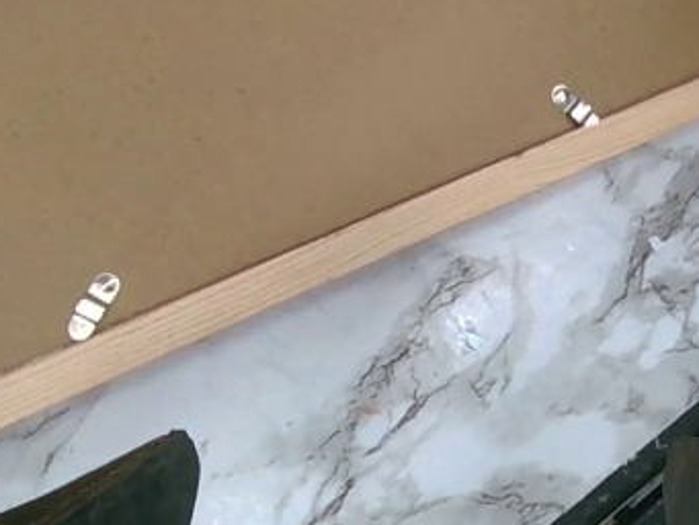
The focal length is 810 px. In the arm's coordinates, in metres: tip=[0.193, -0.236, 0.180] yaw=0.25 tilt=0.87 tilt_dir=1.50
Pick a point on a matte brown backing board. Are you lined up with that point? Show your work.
Matte brown backing board: pixel (179, 76)
Spot straight below the gripper: (301, 383)
Gap right in the image ≈ -0.041 m
Gap up in the image ≈ 0.104 m
Image right, in the arm's axes = (cos(yaw), sin(yaw)) = (cos(0.25), sin(0.25)) = (0.969, 0.247)
Image up, in the arm's axes = (-sin(yaw), cos(yaw)) = (-0.247, 0.969)
Move = gap right · image right + gap up · image up = -0.041 · (0.969, 0.247) + 0.104 · (-0.247, 0.969) = (-0.065, 0.091) m
Goal = tip + move = (0.193, -0.236) + (-0.065, 0.091) = (0.128, -0.145) m
Length of the move = √((-0.065)² + 0.091²) = 0.112 m
Lined up (within 0.02 m)? 0.112 ≥ 0.02, so no
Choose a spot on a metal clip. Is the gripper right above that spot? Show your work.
Metal clip: pixel (574, 107)
Spot straight below the gripper: (301, 383)
Gap right in the image ≈ 0.102 m
Gap up in the image ≈ 0.105 m
Image right, in the arm's axes = (cos(yaw), sin(yaw)) = (cos(0.25), sin(0.25)) = (0.969, 0.247)
Image up, in the arm's axes = (-sin(yaw), cos(yaw)) = (-0.247, 0.969)
Move = gap right · image right + gap up · image up = 0.102 · (0.969, 0.247) + 0.105 · (-0.247, 0.969) = (0.073, 0.127) m
Goal = tip + move = (0.193, -0.236) + (0.073, 0.127) = (0.266, -0.109) m
Length of the move = √(0.073² + 0.127²) = 0.146 m
Lined up (within 0.02 m)? 0.146 ≥ 0.02, so no
